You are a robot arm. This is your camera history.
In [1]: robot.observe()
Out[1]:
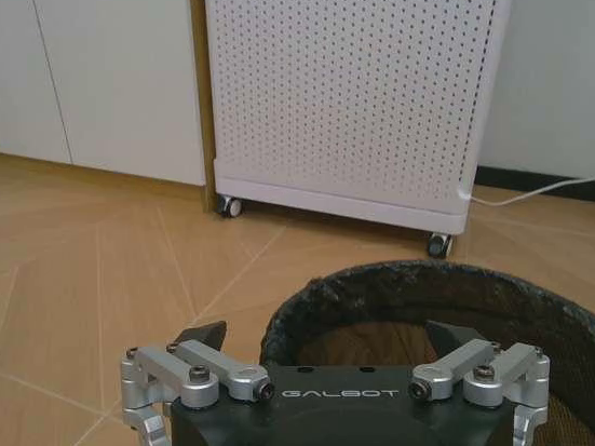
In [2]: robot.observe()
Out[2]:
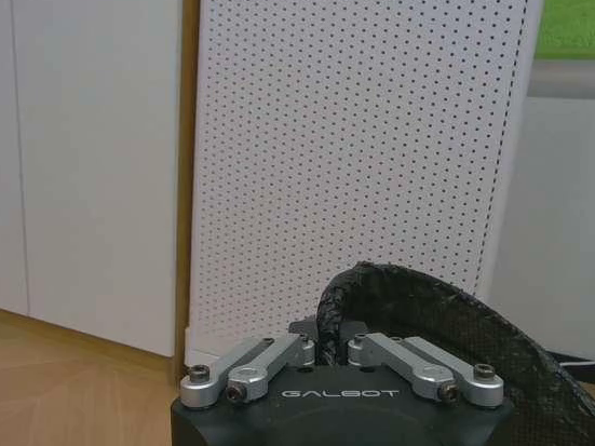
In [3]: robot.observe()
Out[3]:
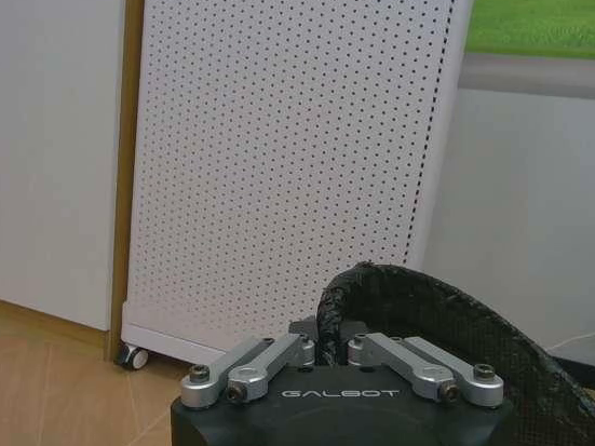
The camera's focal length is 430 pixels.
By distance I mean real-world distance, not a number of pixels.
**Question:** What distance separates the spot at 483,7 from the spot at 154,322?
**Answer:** ~103.6 centimeters

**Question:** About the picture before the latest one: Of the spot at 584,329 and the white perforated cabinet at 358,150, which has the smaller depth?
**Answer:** the white perforated cabinet at 358,150

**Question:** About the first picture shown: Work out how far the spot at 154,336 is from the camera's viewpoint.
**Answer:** ~65.2 centimeters

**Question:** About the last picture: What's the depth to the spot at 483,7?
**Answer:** ~101.6 centimeters

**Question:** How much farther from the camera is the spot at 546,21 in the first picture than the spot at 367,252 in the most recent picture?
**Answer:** 34.4 centimeters

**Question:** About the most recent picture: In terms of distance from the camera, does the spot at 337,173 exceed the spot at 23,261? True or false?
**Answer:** false

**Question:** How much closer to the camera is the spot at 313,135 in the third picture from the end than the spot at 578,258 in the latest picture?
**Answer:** 15.8 centimeters

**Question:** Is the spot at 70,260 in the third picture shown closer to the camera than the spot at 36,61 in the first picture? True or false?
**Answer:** true

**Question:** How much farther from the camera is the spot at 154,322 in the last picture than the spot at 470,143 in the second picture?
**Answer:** 21.5 centimeters

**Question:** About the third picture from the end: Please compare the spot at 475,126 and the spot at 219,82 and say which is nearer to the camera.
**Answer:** the spot at 475,126

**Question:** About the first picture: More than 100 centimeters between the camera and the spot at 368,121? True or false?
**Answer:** false

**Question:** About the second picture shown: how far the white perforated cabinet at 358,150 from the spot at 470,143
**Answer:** ~17.2 centimeters

